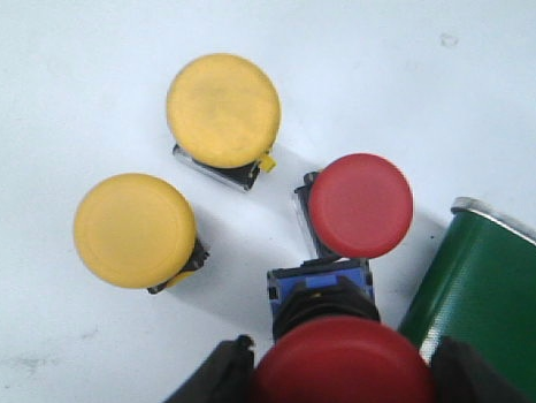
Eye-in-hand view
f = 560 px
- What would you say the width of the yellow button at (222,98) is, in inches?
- 1.5 in.
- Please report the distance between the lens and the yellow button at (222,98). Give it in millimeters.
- 195 mm.
